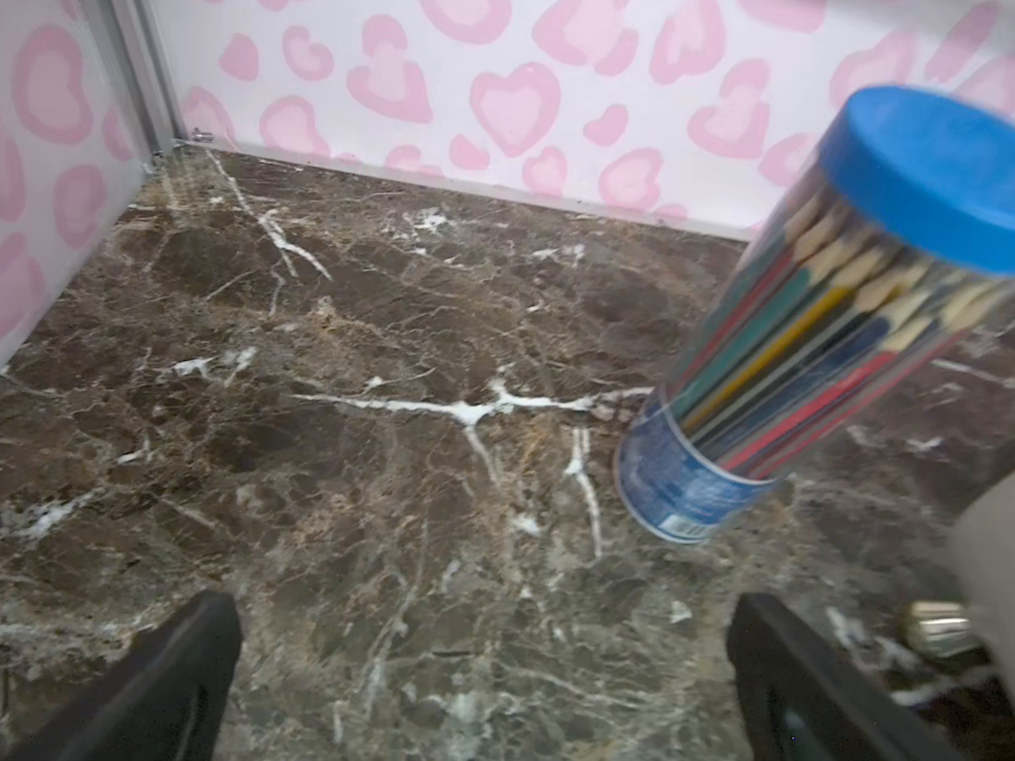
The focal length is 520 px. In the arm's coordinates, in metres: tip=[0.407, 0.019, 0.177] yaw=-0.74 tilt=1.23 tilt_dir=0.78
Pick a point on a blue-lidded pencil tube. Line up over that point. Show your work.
Blue-lidded pencil tube: at (937, 206)
Going straight down, the gripper lands at: (428, 745)
Error right in the image ~ 0.111 m
Error up in the image ~ 0.083 m
Image right, in the arm's axes = (cos(yaw), sin(yaw)) = (cos(-0.74), sin(-0.74)) = (0.738, -0.674)
Image up, in the arm's axes = (-sin(yaw), cos(yaw)) = (0.674, 0.738)
Move = error right * image right + error up * image up = 0.111 * (0.738, -0.674) + 0.083 * (0.674, 0.738) = (0.138, -0.014) m
New position = tip + move = (0.407, 0.019) + (0.138, -0.014) = (0.545, 0.005) m
Length of the move = sqrt(0.138**2 + (-0.014)**2) = 0.139 m
Already lined up (within 0.02 m)? 0.139 >= 0.02, so no
